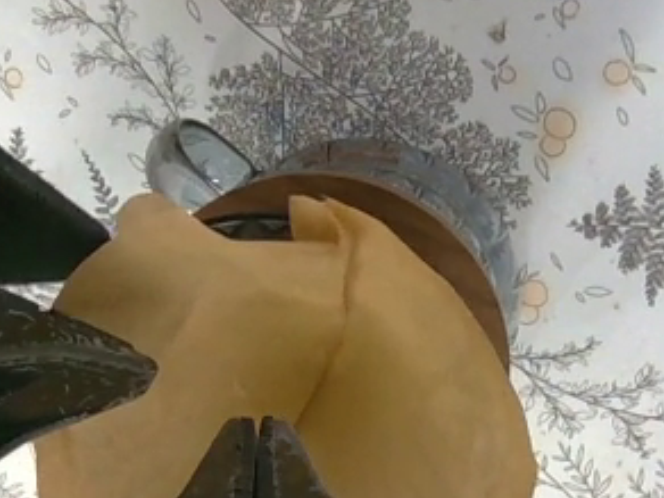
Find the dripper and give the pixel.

(440, 230)

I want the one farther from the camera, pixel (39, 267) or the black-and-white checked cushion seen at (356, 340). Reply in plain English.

I don't see the black-and-white checked cushion anywhere in the frame.

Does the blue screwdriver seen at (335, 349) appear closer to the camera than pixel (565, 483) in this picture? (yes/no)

I can't answer that: there isn't a blue screwdriver in the photo.

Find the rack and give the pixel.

I can't see the rack here.

